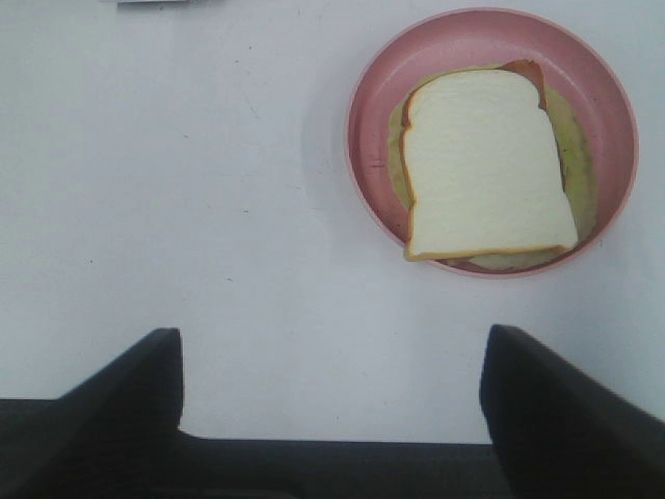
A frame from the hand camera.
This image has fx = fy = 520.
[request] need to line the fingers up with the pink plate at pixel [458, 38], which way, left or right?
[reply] right
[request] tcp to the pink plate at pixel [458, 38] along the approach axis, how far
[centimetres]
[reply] 33.0 cm
